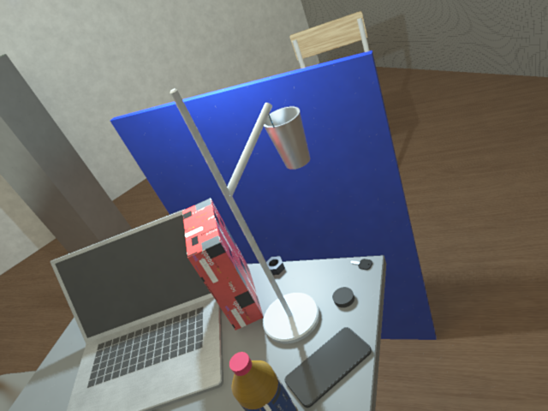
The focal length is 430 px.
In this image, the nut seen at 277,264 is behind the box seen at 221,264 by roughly 17.9 cm.
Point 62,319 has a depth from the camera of 255.8 cm.
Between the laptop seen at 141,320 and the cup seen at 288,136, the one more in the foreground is the cup.
